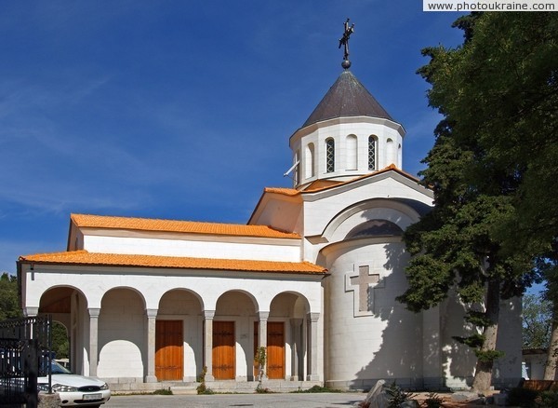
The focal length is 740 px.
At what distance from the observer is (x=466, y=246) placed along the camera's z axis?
22359mm

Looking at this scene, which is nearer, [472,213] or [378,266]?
[472,213]

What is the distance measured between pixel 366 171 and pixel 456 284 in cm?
814

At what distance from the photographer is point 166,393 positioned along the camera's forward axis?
2452cm

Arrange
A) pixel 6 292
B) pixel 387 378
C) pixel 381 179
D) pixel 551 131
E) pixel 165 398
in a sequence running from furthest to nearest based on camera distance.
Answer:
pixel 6 292
pixel 381 179
pixel 387 378
pixel 165 398
pixel 551 131

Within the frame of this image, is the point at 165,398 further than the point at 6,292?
No

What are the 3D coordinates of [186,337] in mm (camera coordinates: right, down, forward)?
(-3521, 5078, 28312)

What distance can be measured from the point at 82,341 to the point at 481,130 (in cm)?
2039

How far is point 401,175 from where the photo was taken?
31891 mm

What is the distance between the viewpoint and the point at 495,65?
9.54m

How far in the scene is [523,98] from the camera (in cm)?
980

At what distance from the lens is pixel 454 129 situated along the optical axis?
37.5ft

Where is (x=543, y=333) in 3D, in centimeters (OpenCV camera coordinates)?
(1978, 963, 5562)

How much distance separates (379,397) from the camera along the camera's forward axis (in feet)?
49.8

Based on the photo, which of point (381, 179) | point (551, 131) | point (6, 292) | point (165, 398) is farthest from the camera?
point (6, 292)

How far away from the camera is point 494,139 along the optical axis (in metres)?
10.6

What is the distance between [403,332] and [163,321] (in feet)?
29.5

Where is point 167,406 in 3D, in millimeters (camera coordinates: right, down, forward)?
(-2740, 4986, 18344)

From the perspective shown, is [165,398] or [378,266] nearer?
[165,398]

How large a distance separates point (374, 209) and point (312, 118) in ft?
21.3

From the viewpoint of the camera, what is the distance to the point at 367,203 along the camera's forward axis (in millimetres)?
29984

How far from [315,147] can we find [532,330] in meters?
31.4

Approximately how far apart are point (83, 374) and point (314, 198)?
11.4 m
